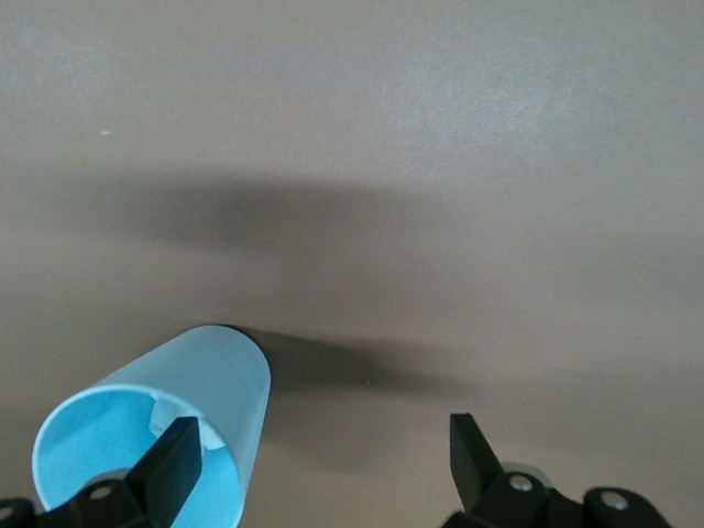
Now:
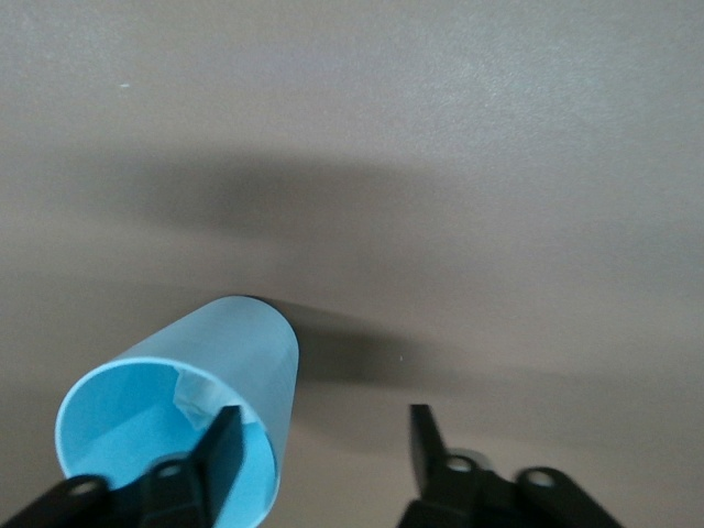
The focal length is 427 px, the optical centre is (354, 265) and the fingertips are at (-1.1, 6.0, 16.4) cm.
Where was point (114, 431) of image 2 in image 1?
[90, 458]
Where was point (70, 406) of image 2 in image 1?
[47, 434]
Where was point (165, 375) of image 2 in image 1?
[141, 402]
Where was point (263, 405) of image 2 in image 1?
[231, 431]
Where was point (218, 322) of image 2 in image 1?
[192, 351]
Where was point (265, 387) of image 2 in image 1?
[235, 414]
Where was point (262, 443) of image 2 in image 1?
[229, 468]
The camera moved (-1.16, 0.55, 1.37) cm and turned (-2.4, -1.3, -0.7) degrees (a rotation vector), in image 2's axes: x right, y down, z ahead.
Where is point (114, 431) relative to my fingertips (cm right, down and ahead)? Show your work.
Same point in image 1: (90, 458)
Lens distortion: small
With the camera's turn undone = (90, 458) rotated by (2.4, 1.3, 0.7) degrees = (105, 431)
Parallax in x = 105 − 114 = -9 px, too small to triangulate
Depth by eye ≈ 17.0 cm
Right of the camera ≈ -9.7 cm
Down from the camera ≈ 6.7 cm
From the fingertips = (right, down, depth) − fingertips = (-9.7, 6.7, 17.0) − (-1.1, 6.0, 16.4) = (-8.6, 0.7, 0.6) cm
Between the fingers? no
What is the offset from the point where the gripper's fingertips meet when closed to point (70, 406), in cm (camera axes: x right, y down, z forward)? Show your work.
Same point in image 1: (47, 434)
Lens distortion: small
With the camera's turn undone = (47, 434) rotated by (2.4, 1.3, 0.7) degrees = (64, 408)
Parallax in x = 64 − 70 = -6 px, too small to triangulate
Depth by eye ≈ 14.4 cm
Right of the camera = (x − centre x) × depth ÷ focal length = (70 − 354) × 14.4 ÷ 427 = -9.6 cm
Down from the camera = (y − centre y) × depth ÷ focal length = (406 − 265) × 14.4 ÷ 427 = 4.8 cm
From the fingertips = (right, down, depth) − fingertips = (-9.6, 4.8, 14.4) − (-1.1, 6.0, 16.4) = (-8.5, -1.2, -2.0) cm
Between the fingers? no
